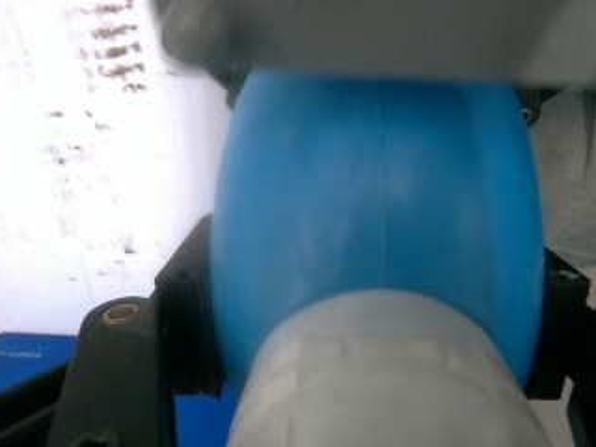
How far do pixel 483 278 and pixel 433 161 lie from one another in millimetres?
22

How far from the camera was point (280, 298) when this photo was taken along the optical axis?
2.78 inches

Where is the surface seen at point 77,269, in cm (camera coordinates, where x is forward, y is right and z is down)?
(31.3, -16.8, 3.5)

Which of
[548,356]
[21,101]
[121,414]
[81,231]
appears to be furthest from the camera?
[81,231]

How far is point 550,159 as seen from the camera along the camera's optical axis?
348 mm

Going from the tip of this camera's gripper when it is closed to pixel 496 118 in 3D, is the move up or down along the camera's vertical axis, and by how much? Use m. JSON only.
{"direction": "up", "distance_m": 0.026}

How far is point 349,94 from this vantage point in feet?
0.230

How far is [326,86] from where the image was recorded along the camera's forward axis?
7.1 centimetres

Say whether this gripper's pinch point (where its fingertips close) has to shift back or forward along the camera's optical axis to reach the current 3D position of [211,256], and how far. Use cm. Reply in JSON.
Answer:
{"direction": "back", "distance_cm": 3.2}

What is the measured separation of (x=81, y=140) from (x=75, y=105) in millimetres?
23

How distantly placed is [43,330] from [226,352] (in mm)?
333

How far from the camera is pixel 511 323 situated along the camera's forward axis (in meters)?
0.069

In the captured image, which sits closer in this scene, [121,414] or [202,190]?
[121,414]

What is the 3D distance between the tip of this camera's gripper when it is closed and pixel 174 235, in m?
0.205

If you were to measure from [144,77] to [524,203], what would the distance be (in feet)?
0.799

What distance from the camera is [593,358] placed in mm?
68

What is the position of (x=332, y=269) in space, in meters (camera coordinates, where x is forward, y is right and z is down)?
(0.068, 0.006, 0.008)

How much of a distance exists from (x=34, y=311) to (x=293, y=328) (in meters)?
0.349

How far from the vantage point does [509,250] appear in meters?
0.069

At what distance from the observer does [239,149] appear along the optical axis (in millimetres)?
77

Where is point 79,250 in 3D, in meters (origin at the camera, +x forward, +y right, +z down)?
(0.306, -0.163, 0.020)

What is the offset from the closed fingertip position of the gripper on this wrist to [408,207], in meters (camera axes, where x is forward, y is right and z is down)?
(-0.046, 0.005, -0.010)

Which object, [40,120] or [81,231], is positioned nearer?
[40,120]

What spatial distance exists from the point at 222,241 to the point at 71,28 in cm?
24.3

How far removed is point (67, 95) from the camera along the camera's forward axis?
0.264 metres

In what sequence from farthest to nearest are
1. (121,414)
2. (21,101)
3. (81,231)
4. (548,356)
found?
(81,231) > (21,101) > (548,356) > (121,414)

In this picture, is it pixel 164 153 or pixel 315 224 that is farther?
pixel 164 153
